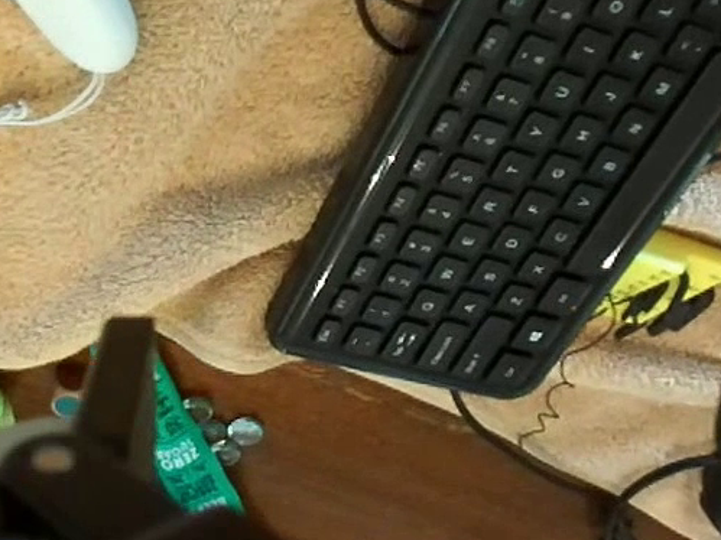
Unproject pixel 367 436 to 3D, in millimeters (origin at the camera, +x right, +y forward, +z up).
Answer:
(3, 605, -94)

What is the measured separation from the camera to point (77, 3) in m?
0.380

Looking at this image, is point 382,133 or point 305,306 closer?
point 382,133

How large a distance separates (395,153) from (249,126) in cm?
6.7

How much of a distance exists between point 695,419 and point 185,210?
0.308m

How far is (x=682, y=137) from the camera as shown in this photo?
1.466 ft

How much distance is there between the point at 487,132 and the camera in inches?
16.79

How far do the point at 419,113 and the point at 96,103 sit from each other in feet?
0.442

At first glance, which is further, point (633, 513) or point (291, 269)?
point (633, 513)

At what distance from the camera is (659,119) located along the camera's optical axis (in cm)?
44.2

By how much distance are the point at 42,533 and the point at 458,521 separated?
58.2 centimetres

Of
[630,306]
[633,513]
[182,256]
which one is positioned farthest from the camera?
[633,513]

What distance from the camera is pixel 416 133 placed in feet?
1.388

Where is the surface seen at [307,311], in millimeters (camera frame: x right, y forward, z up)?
(-24, 470, -18)

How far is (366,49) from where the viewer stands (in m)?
0.435

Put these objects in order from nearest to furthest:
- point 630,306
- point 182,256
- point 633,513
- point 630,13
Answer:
point 630,13 < point 182,256 < point 630,306 < point 633,513

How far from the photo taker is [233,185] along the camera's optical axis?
1.546 feet

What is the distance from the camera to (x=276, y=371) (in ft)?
1.851

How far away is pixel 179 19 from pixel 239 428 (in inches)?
10.10

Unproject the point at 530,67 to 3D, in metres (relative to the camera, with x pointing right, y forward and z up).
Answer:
(0.064, 0.411, 0.077)

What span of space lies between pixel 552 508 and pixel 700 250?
0.705 feet

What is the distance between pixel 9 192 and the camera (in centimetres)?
46.1
